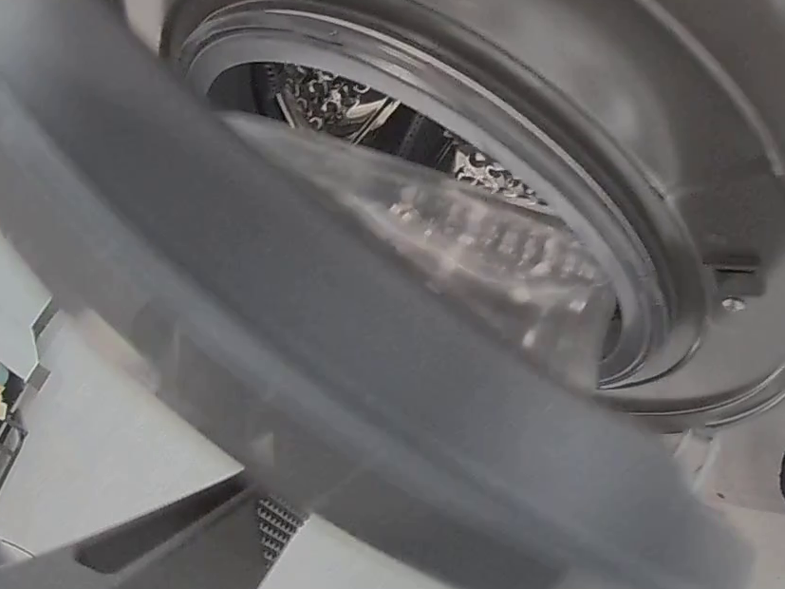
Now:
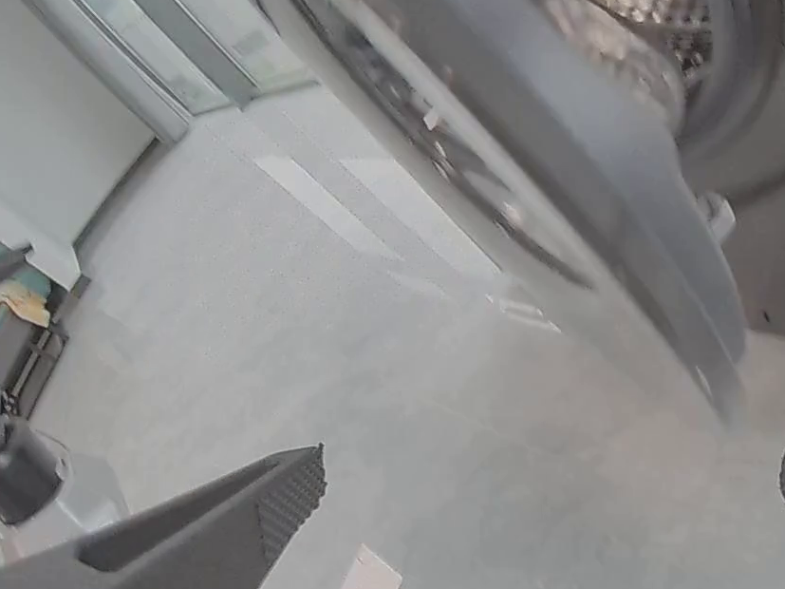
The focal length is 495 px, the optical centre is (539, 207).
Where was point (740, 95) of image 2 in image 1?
[662, 348]
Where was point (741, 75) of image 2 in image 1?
[661, 334]
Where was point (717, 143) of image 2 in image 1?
[643, 376]
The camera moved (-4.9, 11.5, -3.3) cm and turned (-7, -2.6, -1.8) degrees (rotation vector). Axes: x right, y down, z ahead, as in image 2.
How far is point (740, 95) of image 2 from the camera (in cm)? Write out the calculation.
Same point in image 1: (662, 348)
Lens distortion: too large to triangulate
Estimated depth: about 29.0 cm
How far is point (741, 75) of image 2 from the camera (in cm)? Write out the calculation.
Same point in image 1: (661, 334)
Lens distortion: too large to triangulate
Estimated depth: about 27.8 cm
